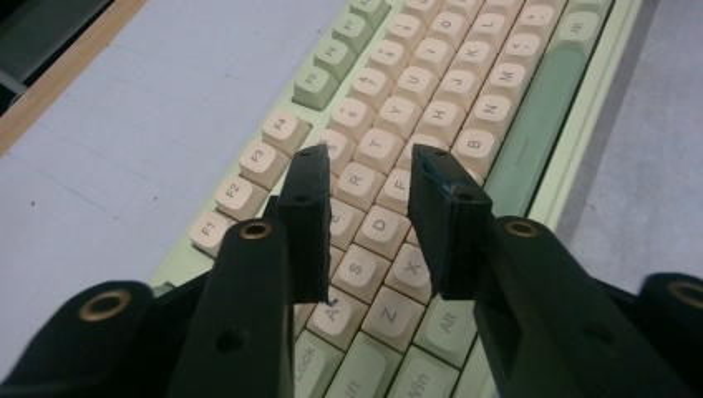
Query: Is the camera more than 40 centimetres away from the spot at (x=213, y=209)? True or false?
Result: false
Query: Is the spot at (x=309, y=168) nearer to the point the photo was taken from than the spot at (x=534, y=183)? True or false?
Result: true
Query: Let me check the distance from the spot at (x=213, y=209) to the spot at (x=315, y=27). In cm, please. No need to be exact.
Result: 16
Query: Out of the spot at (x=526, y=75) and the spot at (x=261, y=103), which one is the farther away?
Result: spot at (x=261, y=103)
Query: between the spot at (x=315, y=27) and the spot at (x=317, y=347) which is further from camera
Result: spot at (x=315, y=27)
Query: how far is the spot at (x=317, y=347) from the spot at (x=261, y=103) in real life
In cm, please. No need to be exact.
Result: 16
